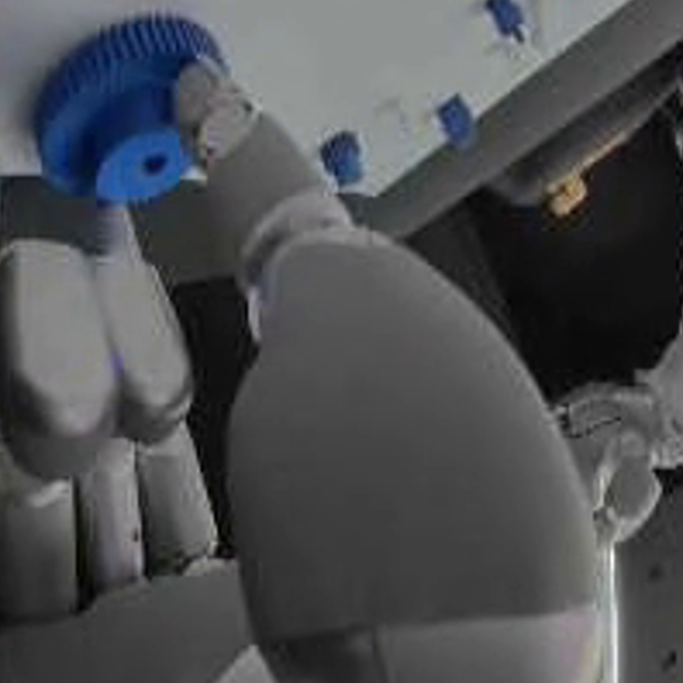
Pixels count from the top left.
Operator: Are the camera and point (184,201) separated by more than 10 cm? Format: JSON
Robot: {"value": true}
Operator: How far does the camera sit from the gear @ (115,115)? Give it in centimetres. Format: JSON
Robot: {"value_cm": 10}
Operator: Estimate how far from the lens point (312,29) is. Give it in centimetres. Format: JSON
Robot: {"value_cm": 14}
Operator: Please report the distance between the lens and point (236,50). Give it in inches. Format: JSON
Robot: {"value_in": 5}
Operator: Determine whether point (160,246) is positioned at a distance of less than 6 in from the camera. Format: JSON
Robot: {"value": false}
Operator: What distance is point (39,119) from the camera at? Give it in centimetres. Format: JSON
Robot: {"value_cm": 10}
